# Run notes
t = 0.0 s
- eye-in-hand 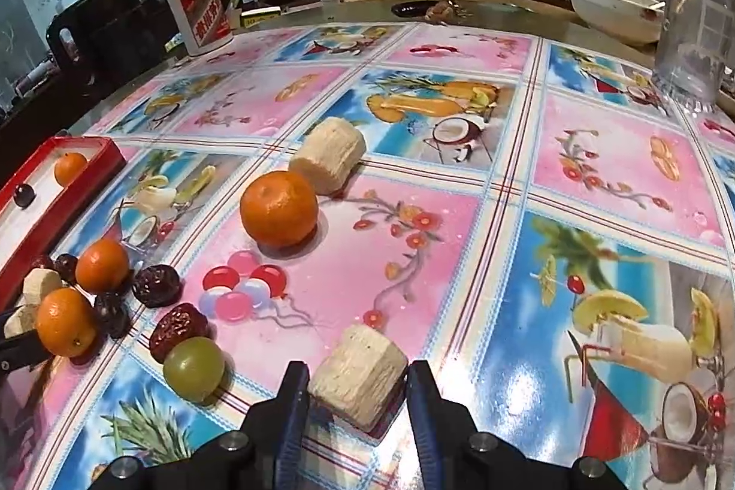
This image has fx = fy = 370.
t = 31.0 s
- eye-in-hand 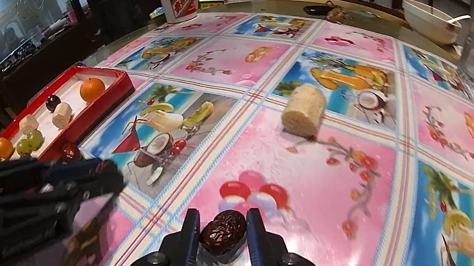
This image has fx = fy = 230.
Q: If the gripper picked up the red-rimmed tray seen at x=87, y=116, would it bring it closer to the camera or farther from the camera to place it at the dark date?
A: Closer
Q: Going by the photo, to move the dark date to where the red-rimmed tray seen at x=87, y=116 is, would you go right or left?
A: Left
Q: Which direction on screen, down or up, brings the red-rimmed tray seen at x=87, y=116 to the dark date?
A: Down
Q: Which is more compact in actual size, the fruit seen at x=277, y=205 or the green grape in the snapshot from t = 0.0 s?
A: The green grape
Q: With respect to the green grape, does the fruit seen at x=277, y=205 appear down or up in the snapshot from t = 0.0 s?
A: Up
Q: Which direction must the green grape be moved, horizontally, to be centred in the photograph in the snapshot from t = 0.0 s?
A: Right
